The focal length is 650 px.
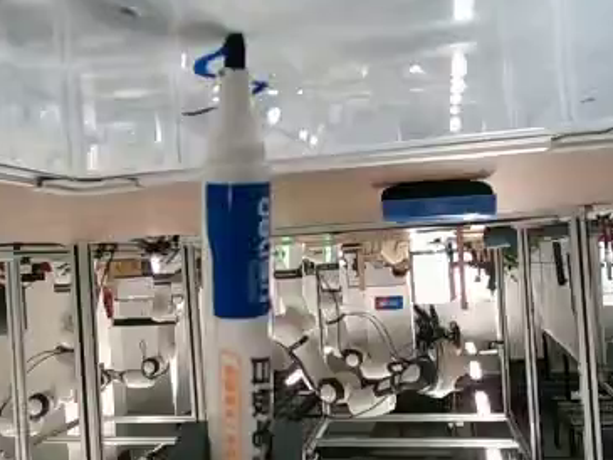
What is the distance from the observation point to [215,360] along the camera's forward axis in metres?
0.134

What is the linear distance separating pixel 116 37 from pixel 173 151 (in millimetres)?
146

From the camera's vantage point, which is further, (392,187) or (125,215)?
(125,215)

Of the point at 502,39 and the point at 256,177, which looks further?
the point at 502,39

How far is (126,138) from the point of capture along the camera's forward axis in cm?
24.3

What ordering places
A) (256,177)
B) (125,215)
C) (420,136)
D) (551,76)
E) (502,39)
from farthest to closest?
(125,215)
(420,136)
(551,76)
(502,39)
(256,177)

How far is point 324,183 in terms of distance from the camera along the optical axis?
0.538m

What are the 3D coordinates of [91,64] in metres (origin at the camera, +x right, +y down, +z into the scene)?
(-0.051, -0.039, 0.152)

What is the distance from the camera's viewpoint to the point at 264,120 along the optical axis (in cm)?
22.8

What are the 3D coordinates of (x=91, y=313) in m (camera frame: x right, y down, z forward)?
(-0.486, 0.189, 1.451)

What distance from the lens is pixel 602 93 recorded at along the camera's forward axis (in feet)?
0.723

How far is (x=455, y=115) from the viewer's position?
0.800ft

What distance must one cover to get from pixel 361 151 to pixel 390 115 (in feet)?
0.249

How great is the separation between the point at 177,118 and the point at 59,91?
0.050m

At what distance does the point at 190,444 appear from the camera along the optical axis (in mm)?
134

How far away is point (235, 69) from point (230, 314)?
0.049 m

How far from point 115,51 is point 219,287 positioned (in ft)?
0.192

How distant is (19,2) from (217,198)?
0.050 m

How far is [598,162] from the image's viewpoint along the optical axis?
1.671 feet

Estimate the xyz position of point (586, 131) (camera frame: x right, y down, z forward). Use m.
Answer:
(0.125, -0.044, 0.296)

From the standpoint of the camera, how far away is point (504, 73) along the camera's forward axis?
0.188m

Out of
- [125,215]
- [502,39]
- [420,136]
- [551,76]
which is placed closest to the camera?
[502,39]

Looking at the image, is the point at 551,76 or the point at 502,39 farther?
the point at 551,76
